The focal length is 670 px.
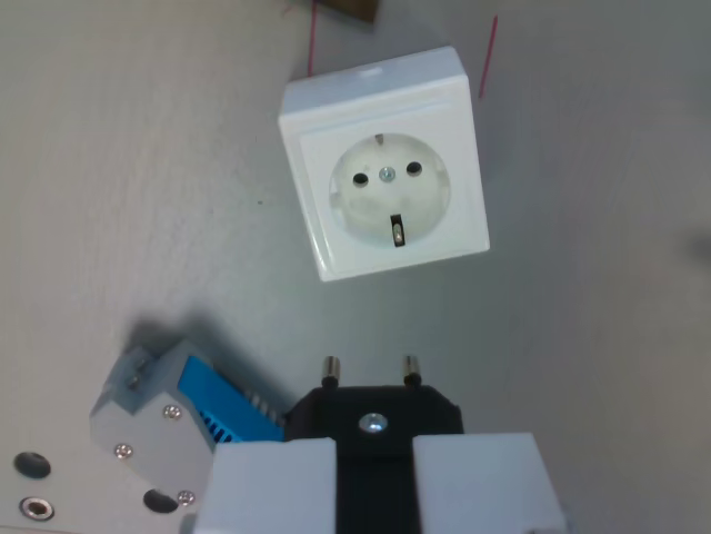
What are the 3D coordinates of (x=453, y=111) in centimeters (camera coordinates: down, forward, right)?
(-5.0, 21.0, 2.9)

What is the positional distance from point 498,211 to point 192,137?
127 mm

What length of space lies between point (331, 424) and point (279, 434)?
0.212 meters

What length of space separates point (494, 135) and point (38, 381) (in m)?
0.235

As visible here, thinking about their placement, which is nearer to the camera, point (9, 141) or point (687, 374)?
point (9, 141)

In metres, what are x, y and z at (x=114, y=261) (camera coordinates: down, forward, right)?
(-0.005, 0.289, -0.105)

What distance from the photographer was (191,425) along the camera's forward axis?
0.277 metres

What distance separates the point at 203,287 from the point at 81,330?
0.061 m

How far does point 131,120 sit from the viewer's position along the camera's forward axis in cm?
26.2

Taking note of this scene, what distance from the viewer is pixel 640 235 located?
284 millimetres

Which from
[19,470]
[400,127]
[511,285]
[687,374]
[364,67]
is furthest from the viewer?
[19,470]

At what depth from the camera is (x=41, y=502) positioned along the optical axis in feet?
1.157

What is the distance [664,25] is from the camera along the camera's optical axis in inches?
9.73

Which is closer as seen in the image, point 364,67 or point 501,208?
point 364,67

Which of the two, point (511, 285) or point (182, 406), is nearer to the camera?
point (182, 406)

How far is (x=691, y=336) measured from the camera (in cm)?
30.7

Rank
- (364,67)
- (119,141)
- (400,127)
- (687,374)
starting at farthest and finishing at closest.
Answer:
(687,374)
(119,141)
(364,67)
(400,127)

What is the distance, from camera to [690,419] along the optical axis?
329mm

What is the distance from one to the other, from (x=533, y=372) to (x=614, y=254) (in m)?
0.067

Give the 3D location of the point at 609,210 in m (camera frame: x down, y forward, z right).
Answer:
(-0.026, 0.279, 0.103)

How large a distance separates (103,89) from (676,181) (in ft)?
0.747

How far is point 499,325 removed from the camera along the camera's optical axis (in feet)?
0.998

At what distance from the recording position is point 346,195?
0.770 feet
